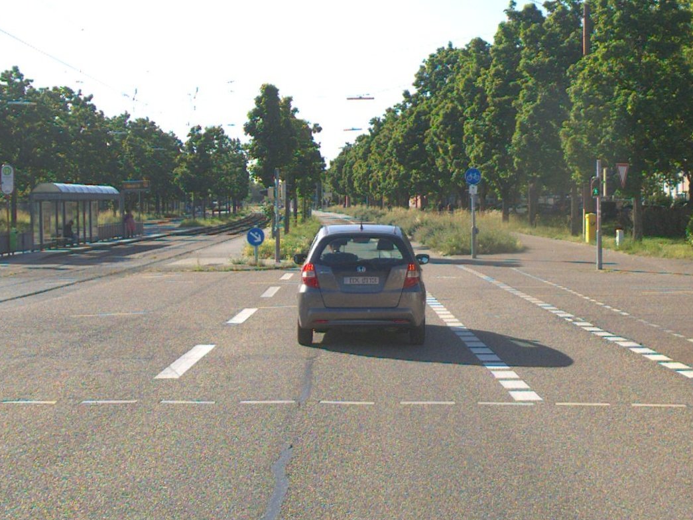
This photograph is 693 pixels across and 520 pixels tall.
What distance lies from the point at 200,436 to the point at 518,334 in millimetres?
8038

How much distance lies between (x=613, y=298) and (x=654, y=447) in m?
14.8

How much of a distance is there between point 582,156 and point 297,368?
32.2 metres

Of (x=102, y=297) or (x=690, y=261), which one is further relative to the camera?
(x=690, y=261)

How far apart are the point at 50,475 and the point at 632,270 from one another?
27821 millimetres

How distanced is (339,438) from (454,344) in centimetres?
630

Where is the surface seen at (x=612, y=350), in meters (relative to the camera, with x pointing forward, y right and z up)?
(13.54, 3.38, -1.10)

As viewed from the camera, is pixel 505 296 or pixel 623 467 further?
pixel 505 296

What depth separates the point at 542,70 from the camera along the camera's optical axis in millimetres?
52522

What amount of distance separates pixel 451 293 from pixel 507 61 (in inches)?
1712

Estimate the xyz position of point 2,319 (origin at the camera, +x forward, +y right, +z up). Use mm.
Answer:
(18346, -5771, -949)

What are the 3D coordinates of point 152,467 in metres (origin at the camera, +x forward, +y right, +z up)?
(7.21, -1.28, -1.30)

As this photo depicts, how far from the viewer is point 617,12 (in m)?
41.3

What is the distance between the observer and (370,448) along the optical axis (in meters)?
7.73

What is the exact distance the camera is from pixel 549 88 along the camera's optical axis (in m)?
54.6

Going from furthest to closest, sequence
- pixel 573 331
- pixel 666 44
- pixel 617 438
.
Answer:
pixel 666 44 → pixel 573 331 → pixel 617 438

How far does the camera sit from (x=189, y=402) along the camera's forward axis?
31.7 feet

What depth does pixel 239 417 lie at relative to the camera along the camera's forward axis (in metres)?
8.93

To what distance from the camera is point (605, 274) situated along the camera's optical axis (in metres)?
31.5

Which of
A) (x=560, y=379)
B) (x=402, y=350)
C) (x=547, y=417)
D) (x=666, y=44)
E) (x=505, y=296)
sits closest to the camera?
(x=547, y=417)

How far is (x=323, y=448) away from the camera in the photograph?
766 cm

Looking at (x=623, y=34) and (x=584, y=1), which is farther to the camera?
(x=584, y=1)

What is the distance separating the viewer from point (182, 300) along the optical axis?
22621mm
